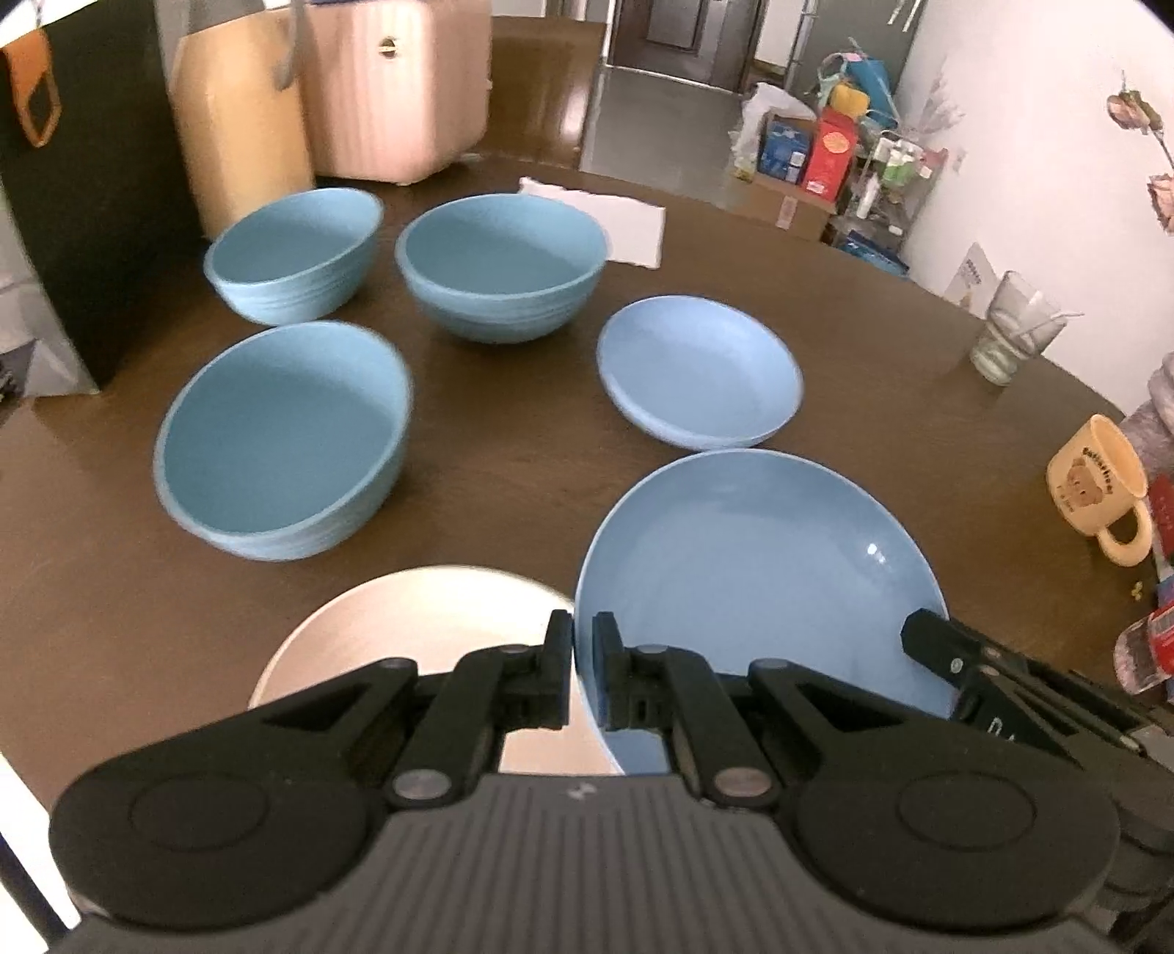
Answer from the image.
1. Would tapping the large blue plate near (764, 573) from the right move it closer to the middle of the image?
Yes.
2. Panning which way, right or left, would be sensible if you want the large blue plate near (764, 573) centred in the shot?
Right.
